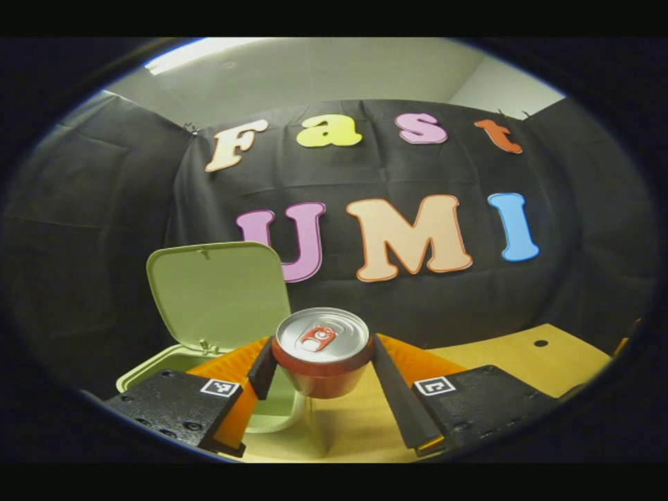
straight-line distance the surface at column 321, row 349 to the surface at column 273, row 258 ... 15.3 cm
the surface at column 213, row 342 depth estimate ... 24.9 cm
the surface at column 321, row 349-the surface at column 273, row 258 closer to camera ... The surface at column 321, row 349
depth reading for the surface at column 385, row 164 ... 68.2 cm
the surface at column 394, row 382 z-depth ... 8.5 cm
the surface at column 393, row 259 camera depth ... 62.1 cm
